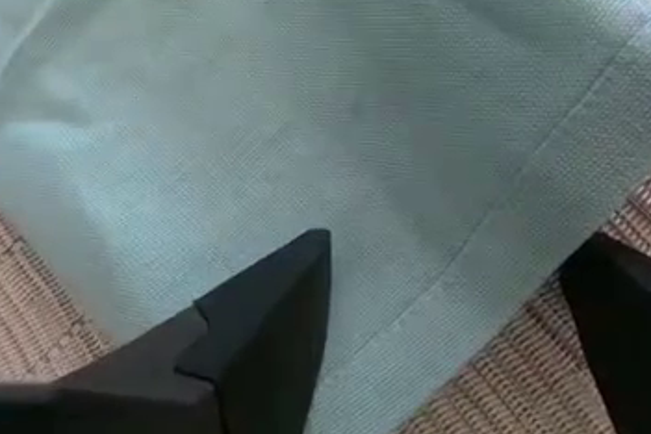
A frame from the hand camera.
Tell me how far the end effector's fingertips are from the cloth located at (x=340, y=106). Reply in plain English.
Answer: 1.7 inches away.
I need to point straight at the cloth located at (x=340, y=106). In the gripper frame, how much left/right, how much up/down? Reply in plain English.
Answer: The gripper should go 1.0 inches left and 0.9 inches up.
